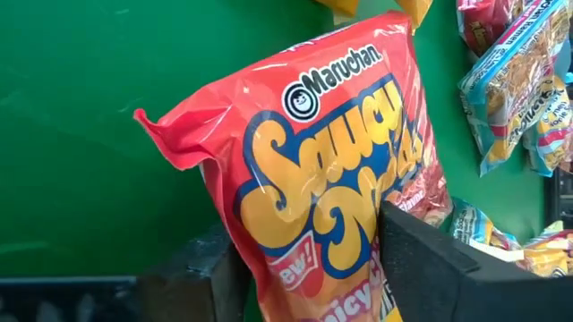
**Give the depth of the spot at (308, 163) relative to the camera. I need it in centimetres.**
8 centimetres

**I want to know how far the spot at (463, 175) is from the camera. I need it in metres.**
0.24 metres

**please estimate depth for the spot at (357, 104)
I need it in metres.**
0.10 metres

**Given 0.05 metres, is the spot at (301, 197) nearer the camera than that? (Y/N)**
N

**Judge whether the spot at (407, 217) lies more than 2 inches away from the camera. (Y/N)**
Y

